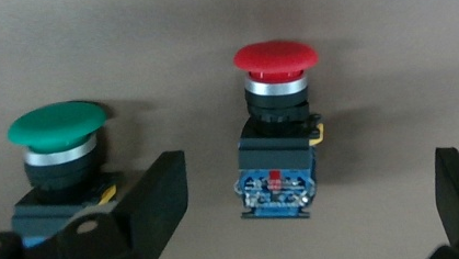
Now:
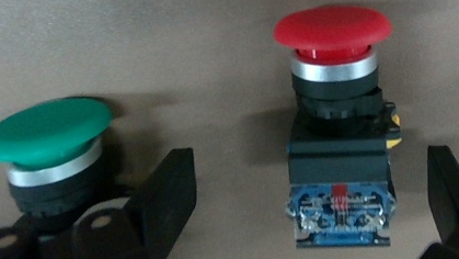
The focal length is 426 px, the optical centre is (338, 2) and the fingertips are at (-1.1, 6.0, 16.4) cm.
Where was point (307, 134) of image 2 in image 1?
[253, 133]
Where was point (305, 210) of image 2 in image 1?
[248, 189]
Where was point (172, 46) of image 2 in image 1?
[156, 65]
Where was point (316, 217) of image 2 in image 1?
[256, 195]
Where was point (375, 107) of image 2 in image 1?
[303, 115]
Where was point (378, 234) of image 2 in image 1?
[301, 209]
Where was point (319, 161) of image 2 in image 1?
[261, 153]
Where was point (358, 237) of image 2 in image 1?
[287, 211]
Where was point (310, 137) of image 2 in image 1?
[255, 135]
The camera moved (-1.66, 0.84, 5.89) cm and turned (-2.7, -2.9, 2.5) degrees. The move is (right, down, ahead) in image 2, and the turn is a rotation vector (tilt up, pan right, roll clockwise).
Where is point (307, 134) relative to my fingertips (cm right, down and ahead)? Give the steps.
Match in image 1: (253, 133)
Lens distortion: small
With the camera's turn undone = (253, 133) rotated by (2.7, 2.9, -2.5) degrees = (281, 113)
Shift in x = 281 - 307 = -26 px
Pixels from centre = 281 - 338 = -57 px
Depth = (focal length * move right - pixels from centre * move ahead) / shift = (426 * (-1.66) - (-57) * 5.89) / (-26) = (-707.16 - (-335.73)) / (-26) = -371.43 / (-26) = 14.3 cm
Right of the camera = (x - centre x) * depth / focal length = (307 - 338) * 14.3 / 426 = -1.0 cm
Down from the camera = (y - centre y) * depth / focal length = (134 - 2) * 14.3 / 426 = 4.4 cm
From the fingertips = (right, down, depth) - fingertips = (-1.0, 4.4, 14.3) - (-1.1, 6.0, 16.4) = (0.1, -1.6, -2.1) cm
Would closing now pinch that exact spot? maybe
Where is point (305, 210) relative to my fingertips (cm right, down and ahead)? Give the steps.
Match in image 1: (248, 189)
Lens distortion: small
With the camera's turn undone = (248, 189) rotated by (2.7, 2.9, -2.5) degrees = (279, 167)
Shift in y = 167 - 210 = -43 px
Pixels from centre = 167 - 2 = 165 px
Depth = (focal length * move down - pixels from centre * move ahead) / shift = (426 * 0.84 - 165 * 5.89) / (-43) = (357.84 - 971.85) / (-43) = -614.01 / (-43) = 14.3 cm
Right of the camera = (x - centre x) * depth / focal length = (305 - 338) * 14.3 / 426 = -1.1 cm
Down from the camera = (y - centre y) * depth / focal length = (210 - 2) * 14.3 / 426 = 7.0 cm
From the fingertips = (right, down, depth) - fingertips = (-1.1, 7.0, 14.3) - (-1.1, 6.0, 16.4) = (0.0, 1.0, -2.1) cm
Would closing now pinch that exact spot? yes
